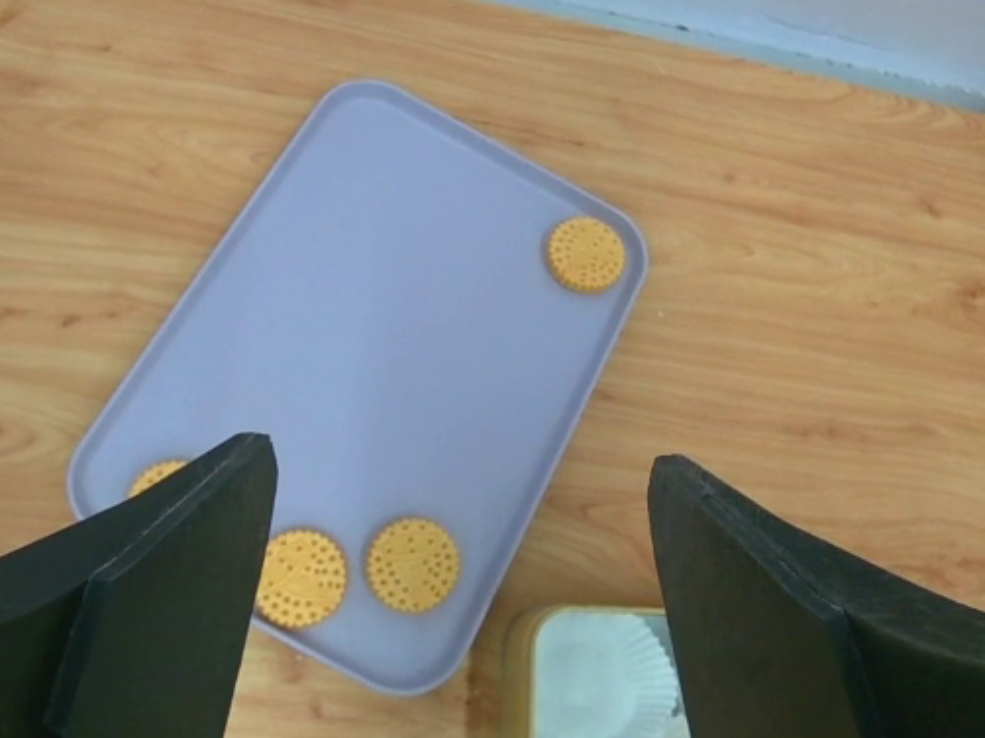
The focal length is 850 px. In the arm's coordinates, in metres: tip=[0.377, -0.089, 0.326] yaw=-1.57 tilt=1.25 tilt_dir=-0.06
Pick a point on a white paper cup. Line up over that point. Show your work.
White paper cup: at (605, 682)
Where the gripper would land: (354, 607)
Offset right in the image ≈ 0.127 m
Offset up in the image ≈ -0.033 m
Image right, in the arm's axes = (cos(yaw), sin(yaw)) = (cos(-1.57), sin(-1.57)) = (0.001, -1.000)
Image up, in the arm's axes = (-sin(yaw), cos(yaw)) = (1.000, 0.001)
Move = offset right · image right + offset up · image up = 0.127 · (0.001, -1.000) + (-0.033) · (1.000, 0.001) = (-0.033, -0.127) m
New position = tip + move = (0.377, -0.089) + (-0.033, -0.127) = (0.344, -0.216) m
Length of the move = √((-0.033)² + (-0.127)²) = 0.131 m
Lined up before moving (within 0.02 m)? 0.131 ≥ 0.02, so no
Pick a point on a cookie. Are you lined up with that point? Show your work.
Cookie: at (409, 554)
Where the gripper would land: (354, 607)
Offset right in the image ≈ 0.026 m
Offset up in the image ≈ 0.027 m
Image right, in the arm's axes = (cos(yaw), sin(yaw)) = (cos(-1.57), sin(-1.57)) = (0.001, -1.000)
Image up, in the arm's axes = (-sin(yaw), cos(yaw)) = (1.000, 0.001)
Move = offset right · image right + offset up · image up = 0.026 · (0.001, -1.000) + 0.027 · (1.000, 0.001) = (0.027, -0.026) m
New position = tip + move = (0.377, -0.089) + (0.027, -0.026) = (0.404, -0.115) m
Length of the move = √(0.027² + (-0.026)²) = 0.037 m
Lined up (within 0.02 m)? 0.037 ≥ 0.02, so no
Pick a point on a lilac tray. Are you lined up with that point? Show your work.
Lilac tray: at (375, 334)
Where the gripper would land: (354, 607)
Offset right in the image ≈ 0.002 m
Offset up in the image ≈ 0.148 m
Image right, in the arm's axes = (cos(yaw), sin(yaw)) = (cos(-1.57), sin(-1.57)) = (0.001, -1.000)
Image up, in the arm's axes = (-sin(yaw), cos(yaw)) = (1.000, 0.001)
Move = offset right · image right + offset up · image up = 0.002 · (0.001, -1.000) + 0.148 · (1.000, 0.001) = (0.148, -0.002) m
New position = tip + move = (0.377, -0.089) + (0.148, -0.002) = (0.525, -0.091) m
Length of the move = √(0.148² + (-0.002)²) = 0.148 m
Lined up (within 0.02 m)? 0.148 ≥ 0.02, so no
